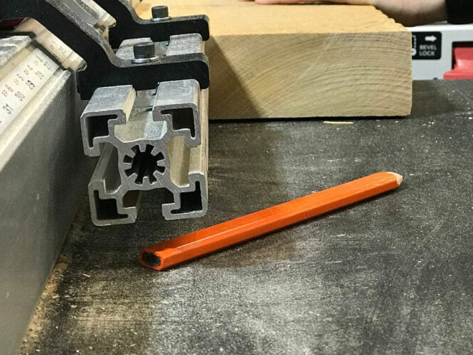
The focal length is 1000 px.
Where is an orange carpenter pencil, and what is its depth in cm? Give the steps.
Position in the image: (266, 220)
Endpoints: (140, 262), (400, 176)
Size in pixels = √((400 − 140)² + (262 − 176)²) = 274 px
True size ≈ 13.3 cm
Depth = focal length × true size / size in pixels = 1000 × 13.3 / 274 = 48.5 cm
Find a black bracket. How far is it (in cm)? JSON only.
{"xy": [71, 32], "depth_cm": 48.7}
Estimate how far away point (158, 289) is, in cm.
45.4
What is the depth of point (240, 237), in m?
0.481
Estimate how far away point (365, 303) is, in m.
0.440
